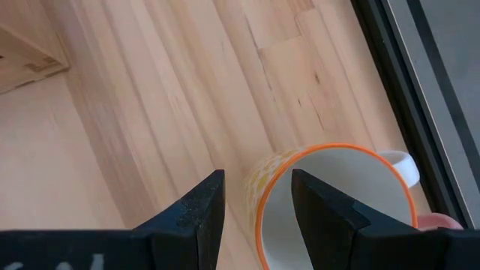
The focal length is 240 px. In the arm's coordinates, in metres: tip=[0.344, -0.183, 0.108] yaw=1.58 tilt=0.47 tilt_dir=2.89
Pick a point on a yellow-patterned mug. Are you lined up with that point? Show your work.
Yellow-patterned mug: pixel (349, 171)
Where the gripper would land: (233, 169)
Gap right in the image ~ 0.060 m
Gap up in the image ~ 0.001 m
Image right, in the arm's axes = (cos(yaw), sin(yaw)) = (cos(1.58), sin(1.58)) = (-0.009, 1.000)
Image up, in the arm's axes = (-sin(yaw), cos(yaw)) = (-1.000, -0.009)
Move = gap right * image right + gap up * image up = 0.060 * (-0.009, 1.000) + 0.001 * (-1.000, -0.009) = (-0.002, 0.060) m
Target = tip + move = (0.344, -0.183) + (-0.002, 0.060) = (0.342, -0.123) m
Length of the move = sqrt((-0.002)**2 + 0.060**2) = 0.060 m
Lined up (within 0.02 m)? 0.060 >= 0.02, so no
